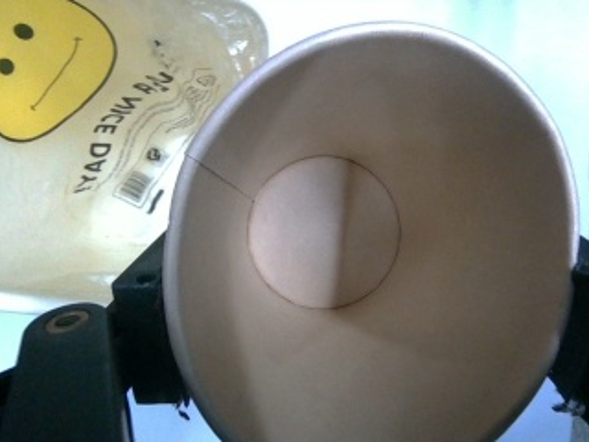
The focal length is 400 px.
Query: I'm checking: the paper cup at (369, 240) further than 27 cm from the camera? Yes or no?
Result: No
Query: What's the depth of the point at (486, 19) in this frame? (in cm) Answer in a sentence.
Result: The camera's distance to the point at (486, 19) comes out to 32.6 cm.
Query: Which is at less depth: the point at (8, 135) or the point at (359, 258)? Answer in a sentence.
Result: Comparing the point at (8, 135) with the point at (359, 258), the nearer to the camera is the point at (359, 258).
